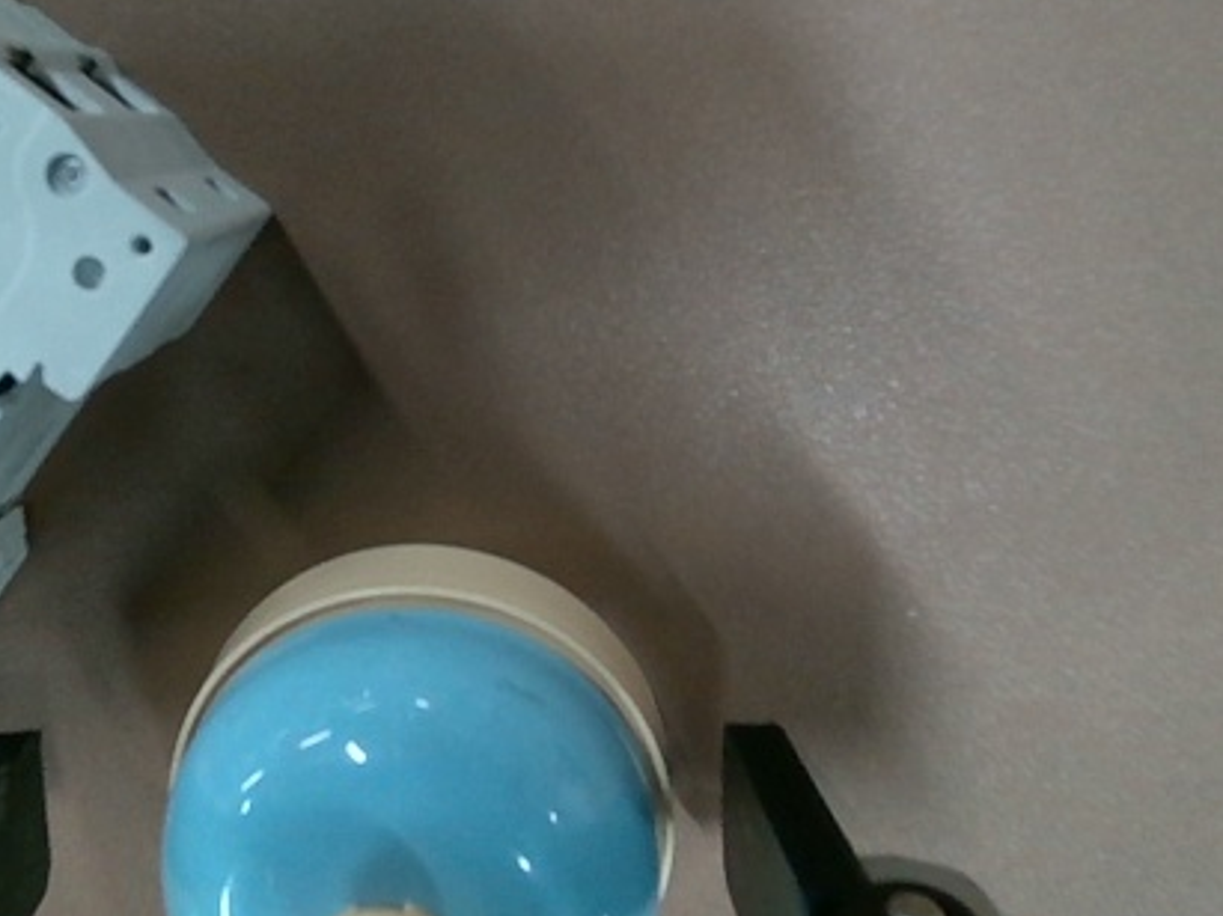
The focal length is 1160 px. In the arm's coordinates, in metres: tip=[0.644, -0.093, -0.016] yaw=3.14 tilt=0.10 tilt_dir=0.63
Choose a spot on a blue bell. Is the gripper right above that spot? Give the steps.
Blue bell: pixel (418, 816)
Going straight down, the gripper lands at: (383, 747)
Gap right in the image: about 0.010 m
Gap up in the image: about 0.017 m, after correcting for the viewing angle (in raw pixels, the point is below the landing spot)
Image right, in the arm's axes = (cos(yaw), sin(yaw)) = (cos(3.14), sin(3.14)) = (-1.000, 0.002)
Image up, in the arm's axes = (-sin(yaw), cos(yaw)) = (-0.002, -1.000)
Move = gap right * image right + gap up * image up = 0.010 * (-1.000, 0.002) + 0.017 * (-0.002, -1.000) = (-0.010, -0.017) m
Goal = tip + move = (0.644, -0.093) + (-0.010, -0.017) = (0.634, -0.110) m
Length of the move = sqrt((-0.010)^2 + (-0.017)^2) = 0.01972 m
Lined up (within 0.02 m)? 0.01972 < 0.02, so yes
